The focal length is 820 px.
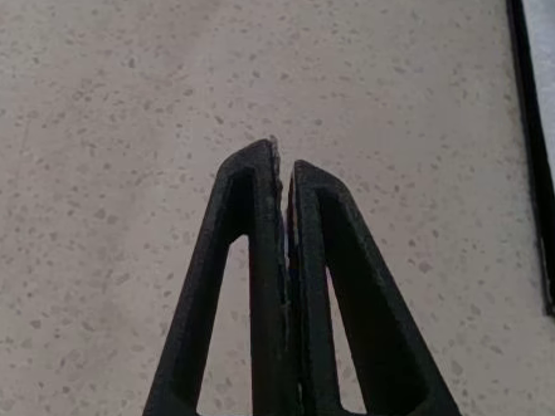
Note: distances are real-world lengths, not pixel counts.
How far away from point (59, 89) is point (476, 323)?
18.0 centimetres

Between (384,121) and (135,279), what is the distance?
0.387 feet

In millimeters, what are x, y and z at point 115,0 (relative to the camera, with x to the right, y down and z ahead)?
(-70, -89, 346)

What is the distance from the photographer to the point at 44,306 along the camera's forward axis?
27.8cm

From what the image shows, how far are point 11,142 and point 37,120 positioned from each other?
14mm

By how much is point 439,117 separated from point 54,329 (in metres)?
0.17

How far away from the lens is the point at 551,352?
0.964 ft

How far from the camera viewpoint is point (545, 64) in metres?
0.34

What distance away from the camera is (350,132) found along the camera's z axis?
12.82 inches

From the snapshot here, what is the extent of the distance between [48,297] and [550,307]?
0.18 m

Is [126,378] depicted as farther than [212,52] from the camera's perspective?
No

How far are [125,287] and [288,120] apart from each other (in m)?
0.09

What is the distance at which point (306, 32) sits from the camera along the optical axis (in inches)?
13.73

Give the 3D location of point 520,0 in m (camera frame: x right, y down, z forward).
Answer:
(0.103, -0.089, 0.366)

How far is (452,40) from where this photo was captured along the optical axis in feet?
1.16

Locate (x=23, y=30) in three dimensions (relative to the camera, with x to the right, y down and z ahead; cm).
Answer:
(-10.6, -7.4, 33.2)

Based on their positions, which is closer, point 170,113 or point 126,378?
point 126,378

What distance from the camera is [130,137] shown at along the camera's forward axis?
31.3 cm

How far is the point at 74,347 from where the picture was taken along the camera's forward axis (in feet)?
0.90

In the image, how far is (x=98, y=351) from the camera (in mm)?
274
